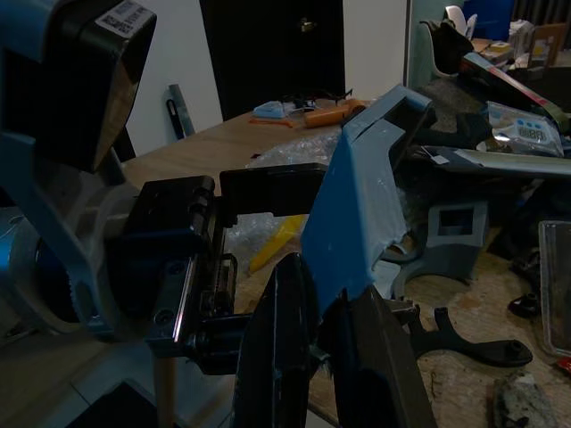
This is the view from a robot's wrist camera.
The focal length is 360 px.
Depth reading at the surface at (476, 375) in centimeters?
The camera is 20.5 cm from the surface at (476, 375).

How far does the camera sit from the surface at (378, 279) in centimeters?
26.8 cm or so.

Estimate how far from the lens the surface at (260, 277) is. (in centimeters)
It's about 29.9 cm away.

Give me the depth of the surface at (16, 226). (in centimeters)
12.6 cm.

what is distance between the surface at (476, 375) and the surface at (527, 226)
(in centimeters)
About 14.7 cm apart.

The surface at (279, 387) or the surface at (437, 144): which one is farther away from the camera?
Looks like the surface at (437, 144).

If you measured straight from the surface at (260, 277) to the surface at (16, 226) with a ruler, what would you get in centimeters?
It's about 19.5 cm.

